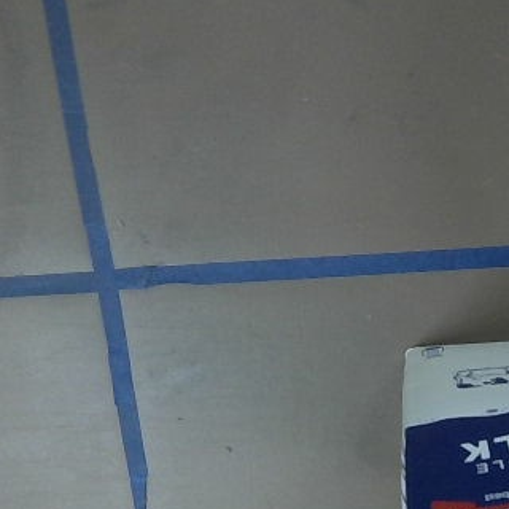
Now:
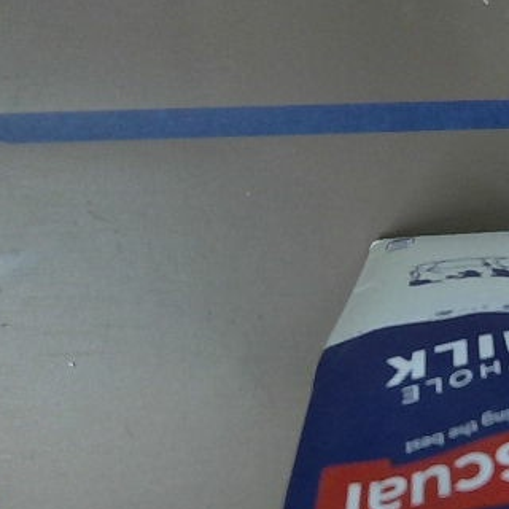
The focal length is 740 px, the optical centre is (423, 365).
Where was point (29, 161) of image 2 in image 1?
[209, 297]
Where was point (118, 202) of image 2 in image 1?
[272, 325]
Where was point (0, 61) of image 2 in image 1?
[195, 227]
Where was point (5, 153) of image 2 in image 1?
[192, 292]
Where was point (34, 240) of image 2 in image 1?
[208, 355]
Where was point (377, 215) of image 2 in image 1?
[466, 330]
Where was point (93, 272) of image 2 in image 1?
[249, 378]
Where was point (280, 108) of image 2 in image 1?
[394, 255]
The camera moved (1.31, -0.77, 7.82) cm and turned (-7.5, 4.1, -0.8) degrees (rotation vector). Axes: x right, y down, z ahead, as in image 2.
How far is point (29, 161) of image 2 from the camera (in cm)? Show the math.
Same point in image 1: (209, 297)
Lens distortion: small
Without the rotation = (209, 297) rotated by (7.5, -4.1, 0.8) degrees = (147, 191)
Disparity in x = 147 - 29 = 118 px
Pixels from centre = 147 - 423 = -276 px
Depth = (focal length * move right - pixels from centre * move ahead) / disparity = (740 * 1.31 - (-276) * 7.82) / 118 = (969.4 - (-2158.32)) / 118 = 3127.72 / 118 = 26.5 cm
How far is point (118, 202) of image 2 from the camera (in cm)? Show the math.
Same point in image 1: (272, 325)
Lens distortion: small
Without the rotation = (272, 325) rotated by (7.5, -4.1, 0.8) degrees = (214, 222)
Disparity in x = 214 - 118 = 96 px
Pixels from centre = 214 - 423 = -209 px
Depth = (focal length * move right - pixels from centre * move ahead) / disparity = (740 * 1.31 - (-209) * 7.82) / 96 = (969.4 - (-1634.38)) / 96 = 2603.78 / 96 = 27.1 cm
